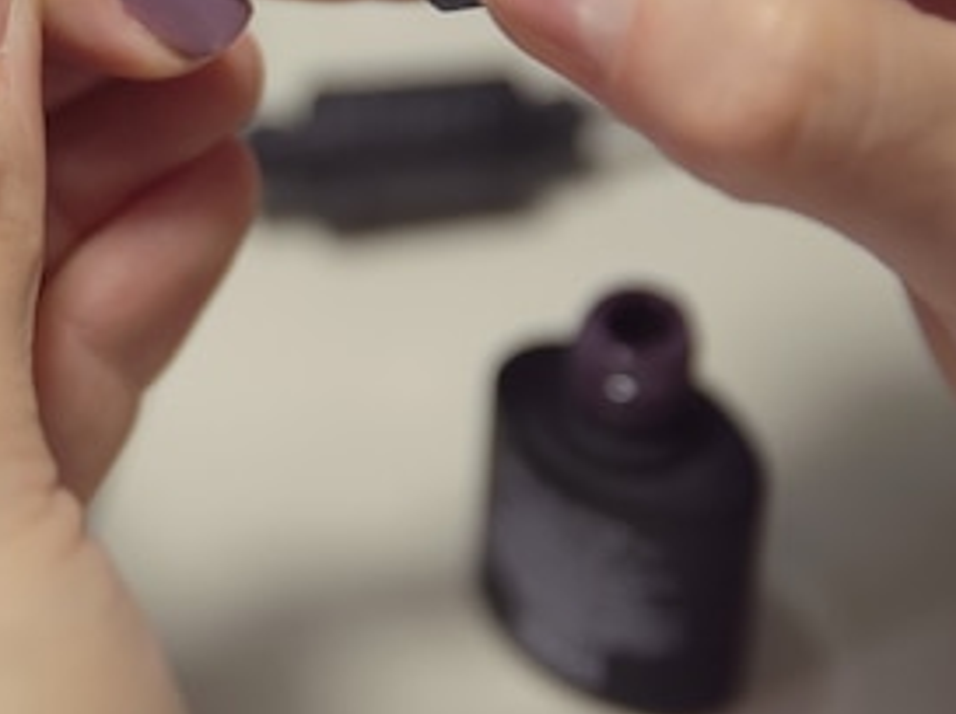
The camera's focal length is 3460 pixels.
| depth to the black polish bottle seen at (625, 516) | 40.8 centimeters |
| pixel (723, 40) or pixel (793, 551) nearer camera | pixel (723, 40) |
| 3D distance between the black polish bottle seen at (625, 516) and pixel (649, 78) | 11.4 centimeters |
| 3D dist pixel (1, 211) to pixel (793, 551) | 15.4 centimeters |
